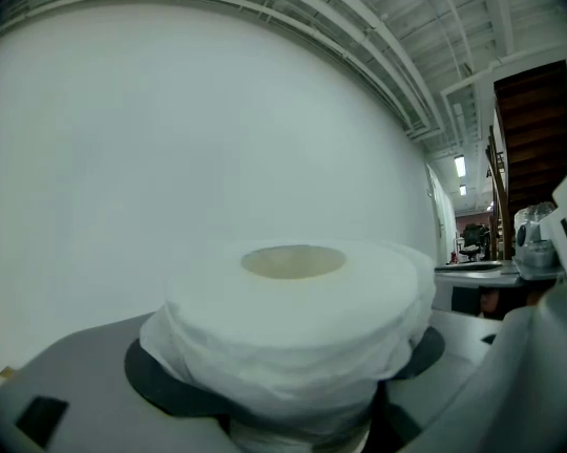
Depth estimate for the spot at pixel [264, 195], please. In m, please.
0.534 m

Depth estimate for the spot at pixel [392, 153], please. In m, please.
1.216 m

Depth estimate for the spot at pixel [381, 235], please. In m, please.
0.911 m

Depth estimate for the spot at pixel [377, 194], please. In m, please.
0.938 m

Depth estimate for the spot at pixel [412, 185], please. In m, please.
1.423 m

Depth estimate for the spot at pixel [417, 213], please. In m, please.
1.409 m

